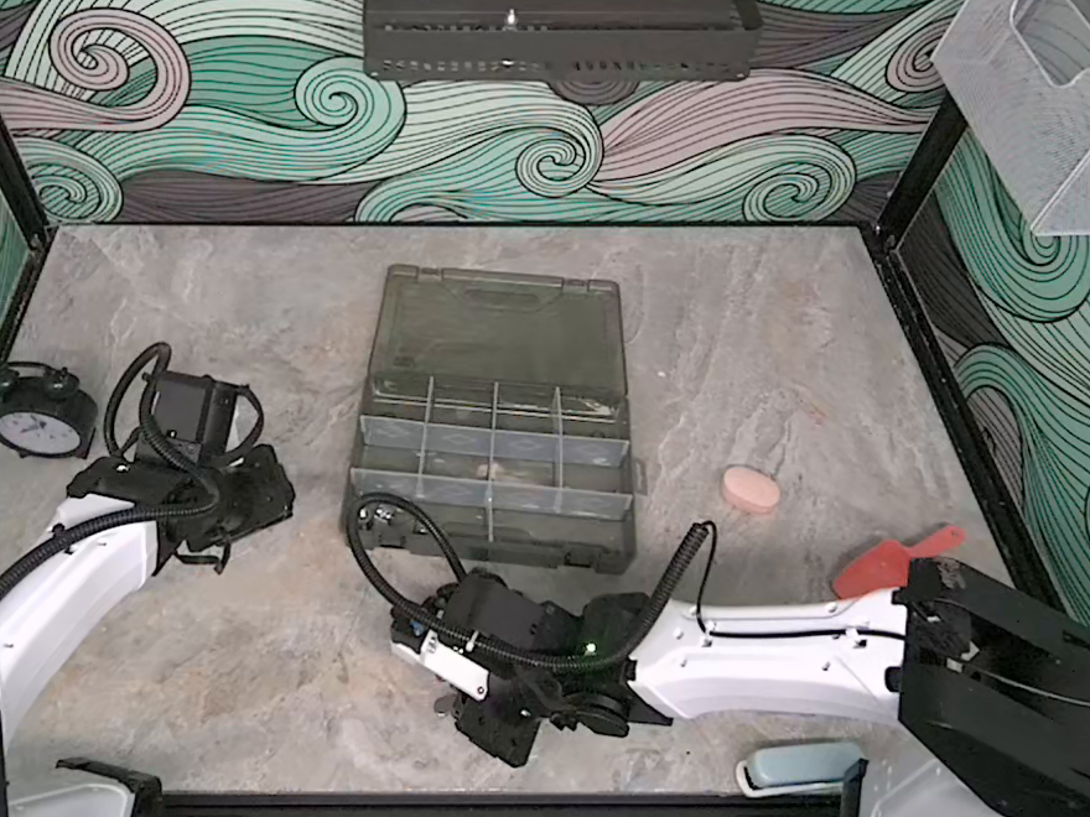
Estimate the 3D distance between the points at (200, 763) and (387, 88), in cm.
76.7
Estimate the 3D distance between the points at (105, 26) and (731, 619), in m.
0.905
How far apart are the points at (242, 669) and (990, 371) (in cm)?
91.8
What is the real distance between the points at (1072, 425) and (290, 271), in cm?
91.1
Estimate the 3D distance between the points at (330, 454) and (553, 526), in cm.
25.7
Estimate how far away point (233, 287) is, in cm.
117.4
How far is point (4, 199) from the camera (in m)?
1.196
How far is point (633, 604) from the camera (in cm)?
61.6
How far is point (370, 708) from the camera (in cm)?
83.9
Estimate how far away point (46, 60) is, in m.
1.080
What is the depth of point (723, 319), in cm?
113.5
